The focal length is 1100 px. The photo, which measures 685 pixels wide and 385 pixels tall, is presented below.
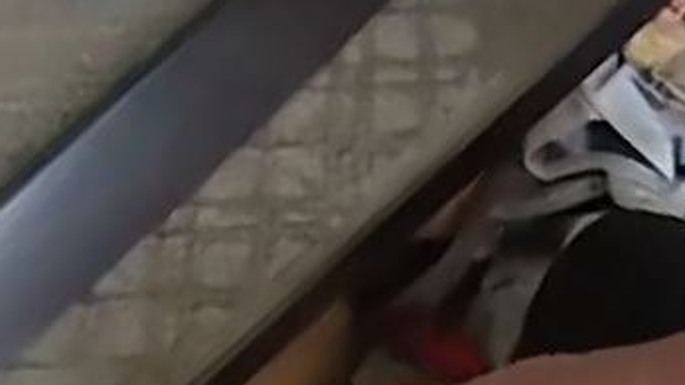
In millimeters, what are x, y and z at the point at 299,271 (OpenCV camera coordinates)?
(-13, 24, 340)

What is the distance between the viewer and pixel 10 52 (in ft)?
1.27

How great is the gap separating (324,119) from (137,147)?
0.194ft

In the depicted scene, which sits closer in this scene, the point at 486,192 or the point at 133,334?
the point at 133,334

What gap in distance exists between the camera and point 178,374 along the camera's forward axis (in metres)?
0.33

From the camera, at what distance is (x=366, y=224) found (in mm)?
343

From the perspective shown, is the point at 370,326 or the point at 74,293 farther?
the point at 370,326

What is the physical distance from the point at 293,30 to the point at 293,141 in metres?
0.04

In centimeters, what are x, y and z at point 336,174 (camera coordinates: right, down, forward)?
(-0.2, -0.6, 35.0)

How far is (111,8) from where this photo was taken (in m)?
0.39

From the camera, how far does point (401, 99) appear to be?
358mm

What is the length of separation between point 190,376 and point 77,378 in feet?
0.10

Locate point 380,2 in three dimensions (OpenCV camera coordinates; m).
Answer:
(0.013, -0.065, 0.374)

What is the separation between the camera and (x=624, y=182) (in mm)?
929

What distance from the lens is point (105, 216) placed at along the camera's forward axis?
1.122 feet

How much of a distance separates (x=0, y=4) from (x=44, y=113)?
0.05 metres

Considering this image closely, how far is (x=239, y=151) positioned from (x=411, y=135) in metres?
0.06

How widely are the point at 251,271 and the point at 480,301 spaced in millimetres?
687

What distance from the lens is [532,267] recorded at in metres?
0.95

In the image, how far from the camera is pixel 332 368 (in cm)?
98.6
